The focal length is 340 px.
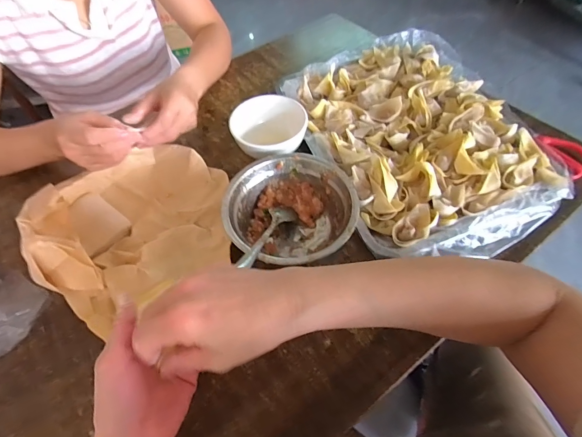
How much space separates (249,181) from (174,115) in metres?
0.14

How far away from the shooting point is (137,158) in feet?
1.62

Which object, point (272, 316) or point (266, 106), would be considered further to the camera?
point (266, 106)

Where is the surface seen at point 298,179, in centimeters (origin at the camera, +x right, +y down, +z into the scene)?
(1.0, -5.3, 45.6)

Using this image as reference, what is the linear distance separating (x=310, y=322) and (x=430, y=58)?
514 millimetres

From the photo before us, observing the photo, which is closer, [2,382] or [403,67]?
[2,382]

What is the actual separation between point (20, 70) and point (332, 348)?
2.250 feet

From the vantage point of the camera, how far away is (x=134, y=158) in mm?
494

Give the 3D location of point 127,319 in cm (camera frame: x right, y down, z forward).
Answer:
(-12.7, 7.8, 26.4)

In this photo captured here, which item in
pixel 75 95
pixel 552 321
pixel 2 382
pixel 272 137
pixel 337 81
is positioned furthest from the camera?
pixel 75 95

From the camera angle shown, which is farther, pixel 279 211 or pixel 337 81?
pixel 337 81

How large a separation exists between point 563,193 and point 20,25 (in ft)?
2.65

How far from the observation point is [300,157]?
439mm

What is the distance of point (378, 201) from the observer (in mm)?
425

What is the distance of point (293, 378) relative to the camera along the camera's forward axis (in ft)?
1.13

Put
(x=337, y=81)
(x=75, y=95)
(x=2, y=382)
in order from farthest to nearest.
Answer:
(x=75, y=95), (x=337, y=81), (x=2, y=382)

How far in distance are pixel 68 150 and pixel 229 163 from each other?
20.5cm

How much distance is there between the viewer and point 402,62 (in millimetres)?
574

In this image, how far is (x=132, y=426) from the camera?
248 millimetres

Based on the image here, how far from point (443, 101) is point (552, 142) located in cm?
15.9

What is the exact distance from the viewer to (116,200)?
47.2 centimetres

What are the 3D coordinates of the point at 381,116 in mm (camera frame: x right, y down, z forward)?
(138, -155, 518)

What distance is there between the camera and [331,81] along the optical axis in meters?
0.56
